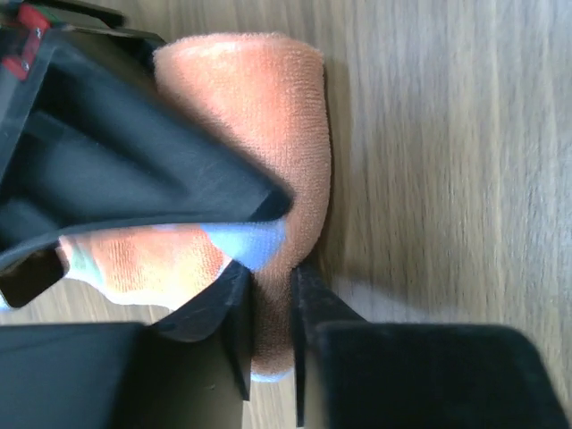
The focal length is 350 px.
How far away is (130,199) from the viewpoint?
11.4 cm

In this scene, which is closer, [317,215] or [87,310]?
[317,215]

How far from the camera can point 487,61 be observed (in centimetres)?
10.6

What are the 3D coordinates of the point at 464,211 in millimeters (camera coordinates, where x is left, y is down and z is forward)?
(-61, -3, 121)

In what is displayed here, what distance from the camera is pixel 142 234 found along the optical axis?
0.164 metres

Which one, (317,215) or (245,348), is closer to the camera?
(245,348)

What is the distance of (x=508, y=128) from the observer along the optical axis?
0.355 ft

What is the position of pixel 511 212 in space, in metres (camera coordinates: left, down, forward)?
(-0.073, -0.002, 0.114)

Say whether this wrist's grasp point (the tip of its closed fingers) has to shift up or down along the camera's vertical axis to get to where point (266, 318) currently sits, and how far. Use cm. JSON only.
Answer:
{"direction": "down", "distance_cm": 1.9}

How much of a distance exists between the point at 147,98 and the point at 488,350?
103 millimetres

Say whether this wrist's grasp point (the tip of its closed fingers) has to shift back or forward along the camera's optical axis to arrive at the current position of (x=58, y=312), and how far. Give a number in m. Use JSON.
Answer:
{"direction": "forward", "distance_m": 0.127}

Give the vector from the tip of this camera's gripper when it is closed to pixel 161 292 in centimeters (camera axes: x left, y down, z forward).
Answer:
(5.6, 1.9, 2.0)

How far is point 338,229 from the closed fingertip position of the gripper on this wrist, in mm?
29

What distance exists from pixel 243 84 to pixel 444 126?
0.068 m

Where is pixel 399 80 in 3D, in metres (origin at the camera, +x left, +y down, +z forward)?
(-0.038, -0.047, 0.119)

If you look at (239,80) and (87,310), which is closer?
(239,80)

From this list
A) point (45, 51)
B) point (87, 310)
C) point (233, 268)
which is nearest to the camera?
point (45, 51)

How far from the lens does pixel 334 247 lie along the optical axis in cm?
14.8

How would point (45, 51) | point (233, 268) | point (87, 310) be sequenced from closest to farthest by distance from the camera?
point (45, 51) → point (233, 268) → point (87, 310)

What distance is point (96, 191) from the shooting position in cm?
11.4

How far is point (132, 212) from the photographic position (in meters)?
0.115

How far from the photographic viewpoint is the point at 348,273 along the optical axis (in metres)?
0.148

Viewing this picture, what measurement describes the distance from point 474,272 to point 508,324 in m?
0.022

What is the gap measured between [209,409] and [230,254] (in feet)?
0.214

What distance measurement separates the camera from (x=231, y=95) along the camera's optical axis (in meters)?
0.107

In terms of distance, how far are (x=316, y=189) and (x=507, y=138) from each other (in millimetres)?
62
